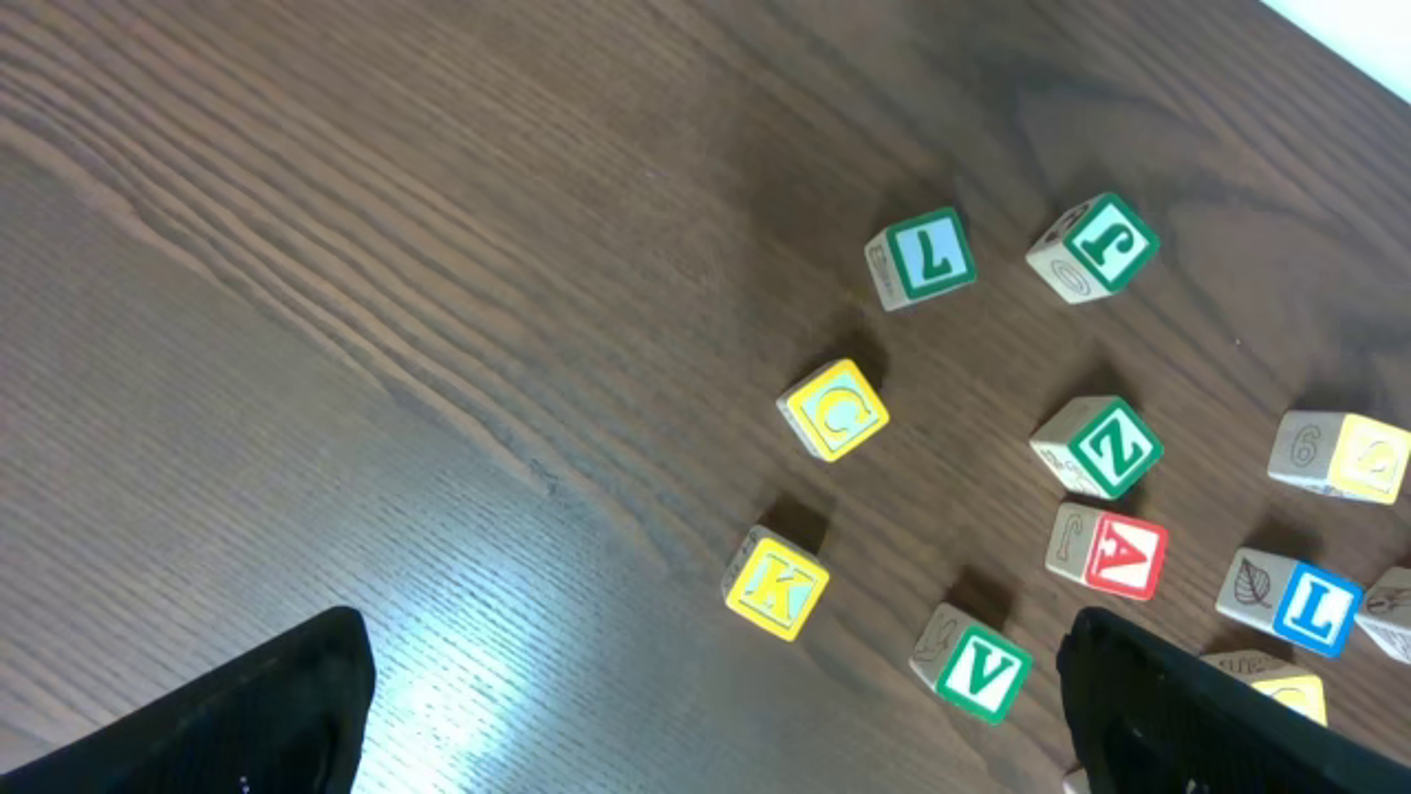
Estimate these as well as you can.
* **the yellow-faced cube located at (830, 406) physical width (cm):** 3
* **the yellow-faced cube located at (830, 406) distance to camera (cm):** 27
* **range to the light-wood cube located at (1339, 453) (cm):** 28
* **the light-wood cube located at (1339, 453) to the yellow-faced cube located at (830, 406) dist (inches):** 8
